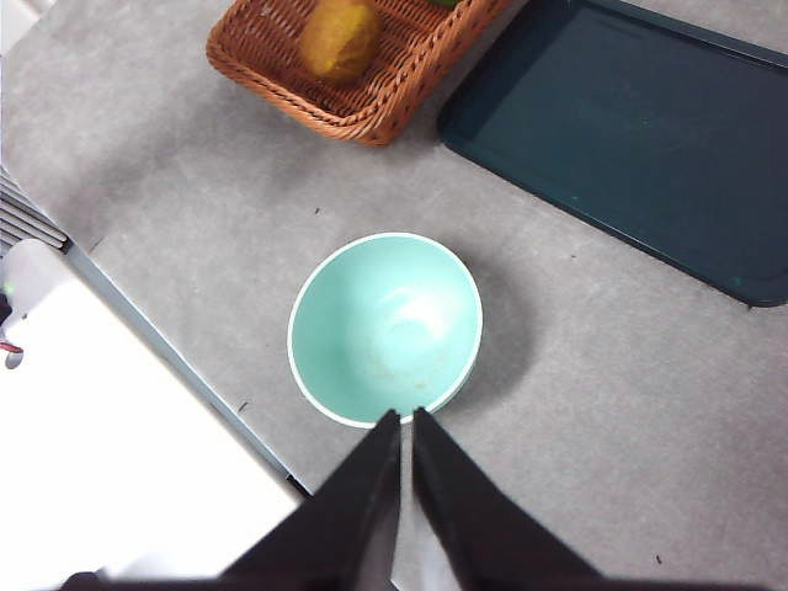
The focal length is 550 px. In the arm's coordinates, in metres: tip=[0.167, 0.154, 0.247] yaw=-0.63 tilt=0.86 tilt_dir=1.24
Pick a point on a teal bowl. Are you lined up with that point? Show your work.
Teal bowl: at (384, 329)
Where the gripper would land if lowered straight down: (530, 508)
Error right in the picture ≈ -0.087 m
Error up in the picture ≈ 0.116 m
Picture right, in the arm's axes = (cos(yaw), sin(yaw)) = (cos(-0.63), sin(-0.63)) = (0.808, -0.589)
Picture up, in the arm's axes = (-sin(yaw), cos(yaw)) = (0.589, 0.808)
Move = error right × picture right + error up × picture up = -0.087 × (0.808, -0.589) + 0.116 × (0.589, 0.808) = (-0.002, 0.145) m
New position = tip + move = (0.167, 0.154) + (-0.002, 0.145) = (0.165, 0.299) m
Distance to move = √((-0.002)² + 0.145²) = 0.145 m
Lined up (within 0.02 m)? 0.145 ≥ 0.02, so no
